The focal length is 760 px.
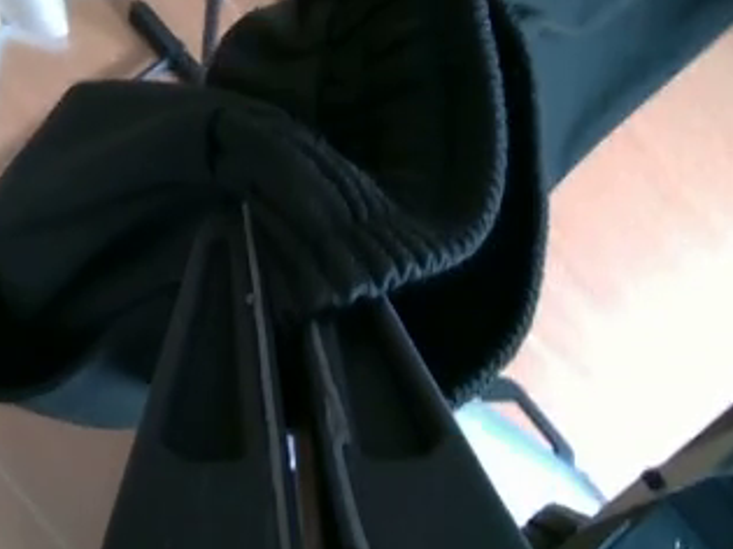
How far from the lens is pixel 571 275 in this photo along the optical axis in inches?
56.08

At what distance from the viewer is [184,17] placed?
1334 mm

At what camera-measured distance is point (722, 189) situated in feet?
4.991

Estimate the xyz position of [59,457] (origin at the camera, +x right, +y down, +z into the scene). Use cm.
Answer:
(-49.6, 29.9, 116.7)

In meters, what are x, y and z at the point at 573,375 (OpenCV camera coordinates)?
(0.343, 0.172, 1.391)

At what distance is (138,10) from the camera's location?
4.261 feet

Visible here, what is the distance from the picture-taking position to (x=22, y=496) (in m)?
1.142

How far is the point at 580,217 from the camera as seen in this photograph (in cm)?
144.9

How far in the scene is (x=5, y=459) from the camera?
114.6 centimetres

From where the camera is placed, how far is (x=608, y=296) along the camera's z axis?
1.432 m

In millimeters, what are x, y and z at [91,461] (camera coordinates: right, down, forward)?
(-444, 306, 1177)

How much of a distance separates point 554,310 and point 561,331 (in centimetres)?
3.8

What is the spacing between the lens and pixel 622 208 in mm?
1470
